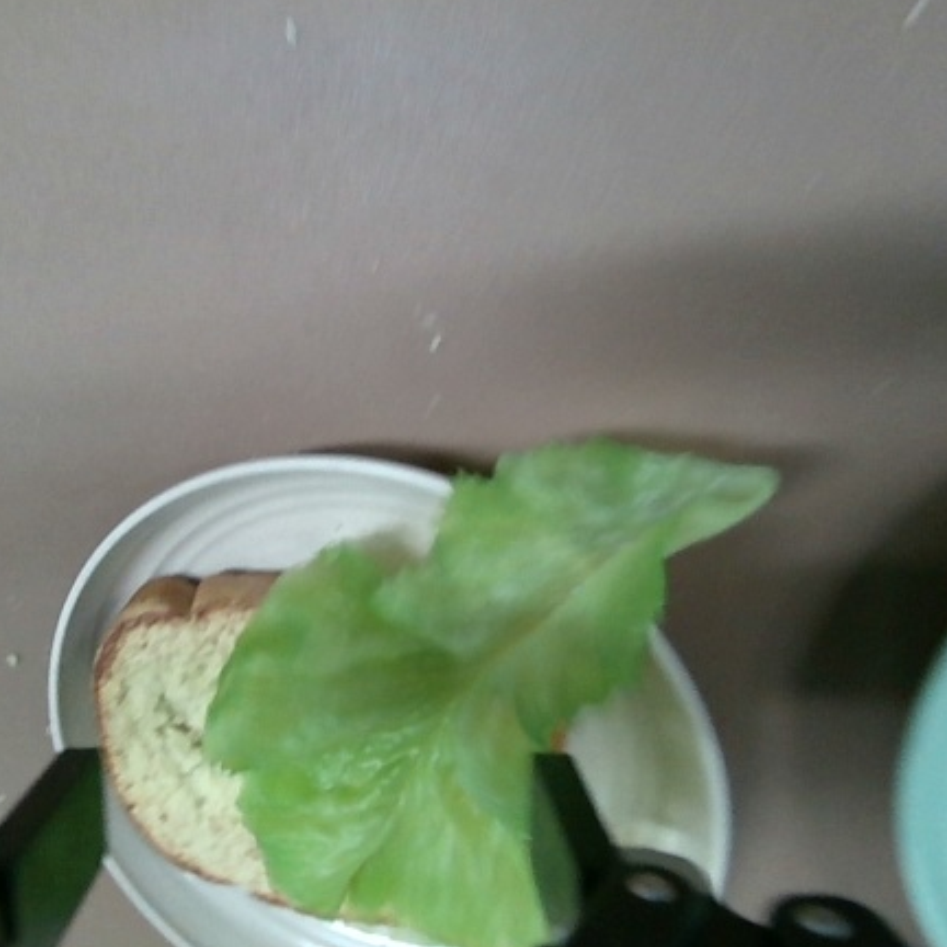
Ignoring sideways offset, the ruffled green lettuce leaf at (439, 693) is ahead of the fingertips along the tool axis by 0.8 inches.
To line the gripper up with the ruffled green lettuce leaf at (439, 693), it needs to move 0.9 inches to the right.
